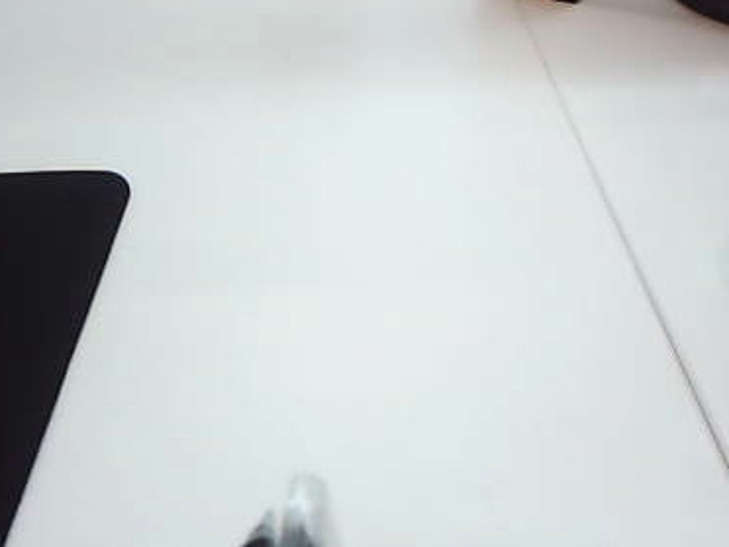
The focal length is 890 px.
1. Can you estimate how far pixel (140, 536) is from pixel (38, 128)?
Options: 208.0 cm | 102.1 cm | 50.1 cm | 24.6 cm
24.6 cm
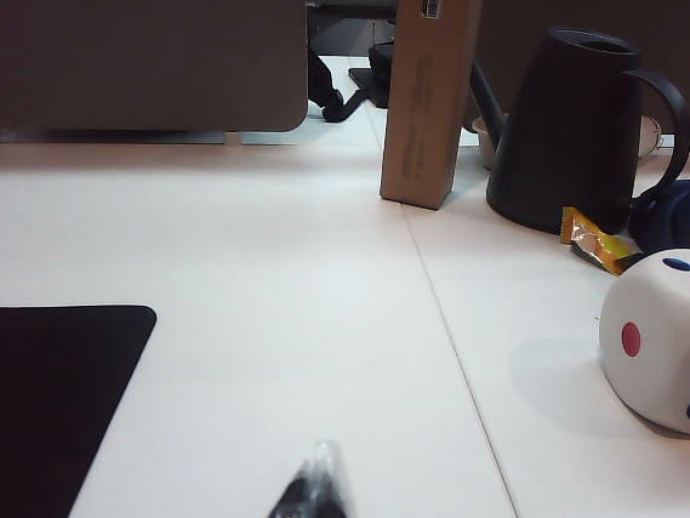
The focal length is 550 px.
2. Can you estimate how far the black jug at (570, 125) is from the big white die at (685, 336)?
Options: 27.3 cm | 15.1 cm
27.3 cm
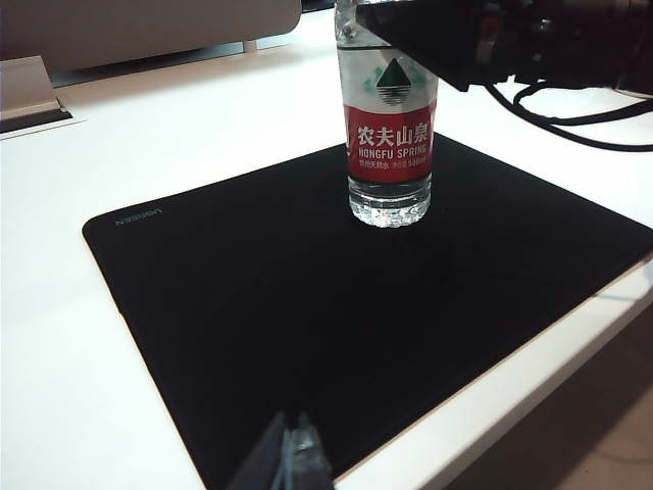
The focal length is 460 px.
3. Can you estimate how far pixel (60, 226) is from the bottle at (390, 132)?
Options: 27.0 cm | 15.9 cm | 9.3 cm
27.0 cm
